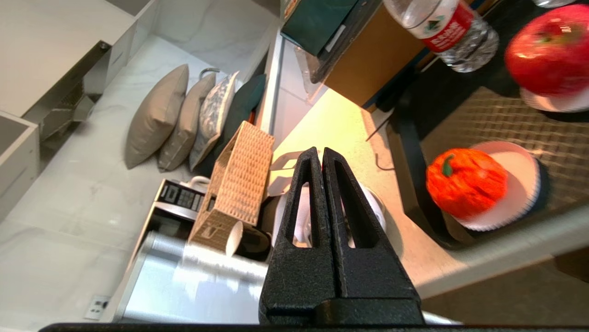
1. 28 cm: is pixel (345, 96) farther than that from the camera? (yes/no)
Yes.
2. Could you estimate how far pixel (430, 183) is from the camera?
37.6 cm.
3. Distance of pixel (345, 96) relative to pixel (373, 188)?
21.7 cm.
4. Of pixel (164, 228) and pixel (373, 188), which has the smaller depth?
Pixel (373, 188).
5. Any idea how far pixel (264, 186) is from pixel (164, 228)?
40.5 cm.
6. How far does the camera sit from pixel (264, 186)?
100.5 cm.
